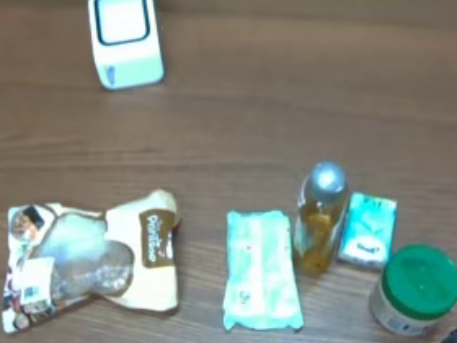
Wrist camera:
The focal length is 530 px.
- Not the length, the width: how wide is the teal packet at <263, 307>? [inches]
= 2.6
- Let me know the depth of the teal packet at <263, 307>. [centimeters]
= 54.5
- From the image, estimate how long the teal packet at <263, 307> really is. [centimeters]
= 12.2
